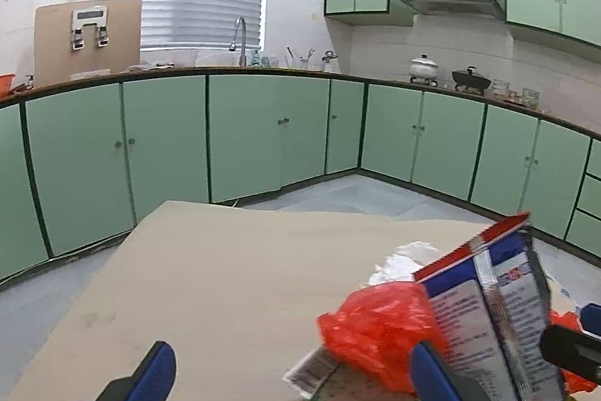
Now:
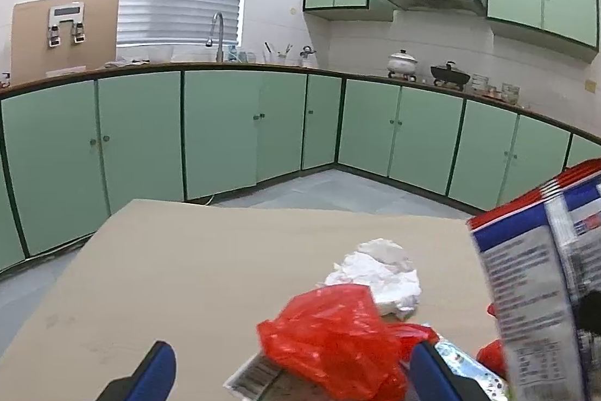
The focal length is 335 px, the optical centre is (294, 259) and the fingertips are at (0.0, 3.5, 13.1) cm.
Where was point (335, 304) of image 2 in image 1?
[391, 299]
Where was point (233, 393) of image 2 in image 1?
[292, 387]
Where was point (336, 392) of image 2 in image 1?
[391, 384]
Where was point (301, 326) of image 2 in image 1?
[360, 319]
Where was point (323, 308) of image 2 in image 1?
[380, 303]
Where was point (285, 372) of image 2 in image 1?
[342, 366]
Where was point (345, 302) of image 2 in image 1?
[400, 299]
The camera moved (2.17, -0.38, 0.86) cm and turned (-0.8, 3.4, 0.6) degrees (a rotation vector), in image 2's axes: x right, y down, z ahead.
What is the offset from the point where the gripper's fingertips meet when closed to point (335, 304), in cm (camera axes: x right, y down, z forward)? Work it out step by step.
In image 1: (391, 299)
Lens distortion: too large to triangulate
Depth by eye: about 17.3 cm
Right of the camera = (x - centre x) * depth / focal length = (335 - 294) * 17.3 / 335 = 2.1 cm
Down from the camera = (y - centre y) * depth / focal length = (304 - 259) * 17.3 / 335 = 2.3 cm
From the fingertips = (right, down, depth) - fingertips = (2.1, 2.3, 17.3) - (0.0, 3.5, 13.1) = (2.1, -1.2, 4.2) cm
Between the fingers? no
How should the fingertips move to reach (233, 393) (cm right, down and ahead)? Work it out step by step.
In image 1: (292, 387)
Lens distortion: too large to triangulate
Depth by eye: about 17.6 cm
Right of the camera: about -3.4 cm
Down from the camera: about 7.5 cm
From the fingertips = (right, down, depth) - fingertips = (-3.4, 7.5, 17.6) - (0.0, 3.5, 13.1) = (-3.4, 4.0, 4.5) cm
Between the fingers? no
